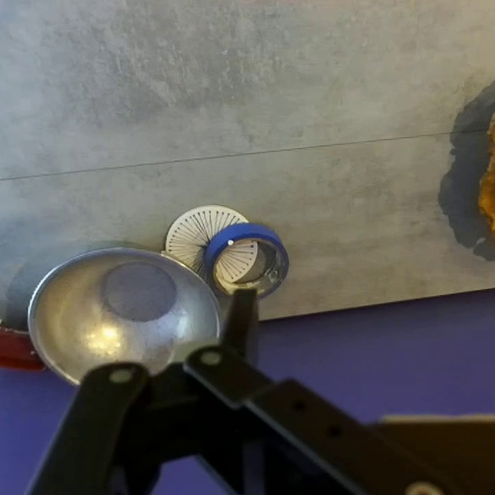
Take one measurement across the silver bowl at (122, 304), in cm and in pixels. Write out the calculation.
True size ≈ 19.6 cm
Edges: (28, 325), (216, 299)
Size in the image = √((216 - 28)² + (325 - 299)²) = 190 px
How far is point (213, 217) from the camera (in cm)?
56.6
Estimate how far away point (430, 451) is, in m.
0.088
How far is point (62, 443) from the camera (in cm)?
8.8
